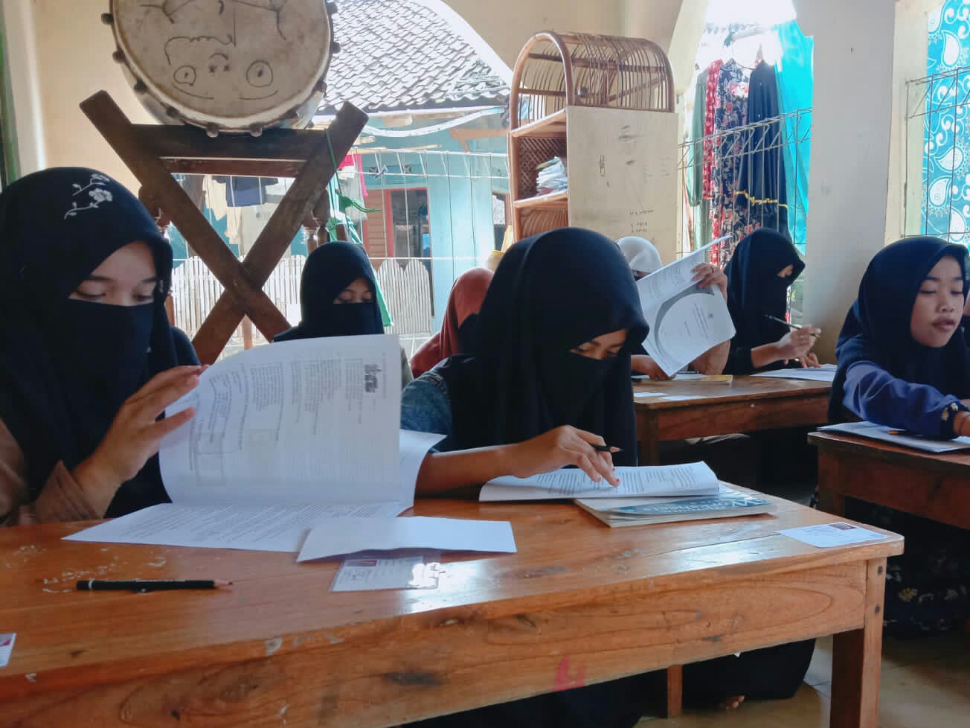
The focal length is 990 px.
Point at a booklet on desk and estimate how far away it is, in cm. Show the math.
Position in the image: (283, 449)
Opposite edges: (74, 540), (399, 391)
Apparent span = √((399 - 74)² + (540 - 391)²) = 358 px
Real span ≈ 42.0 cm
Distance = focal length · real span / apparent span = 990 · 42.0 / 358 = 116.1 cm
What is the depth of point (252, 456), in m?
1.152
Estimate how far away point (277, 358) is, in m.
1.176
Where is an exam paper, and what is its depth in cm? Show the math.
Position in the image: (230, 523)
Opposite edges: (64, 538), (408, 506)
Apparent span = √((408 - 64)² + (538 - 506)²) = 345 px
Real span ≈ 38.0 cm
Distance = focal length · real span / apparent span = 990 · 38.0 / 345 = 109.0 cm
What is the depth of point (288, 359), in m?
1.175
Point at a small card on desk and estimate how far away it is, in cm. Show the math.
Position in the image: (388, 572)
Opposite edges: (334, 578), (440, 568)
Apparent span = √((440 - 334)² + (578 - 568)²) = 106 px
Real span ≈ 10.3 cm
Distance = focal length · real span / apparent span = 990 · 10.3 / 106 = 96.2 cm
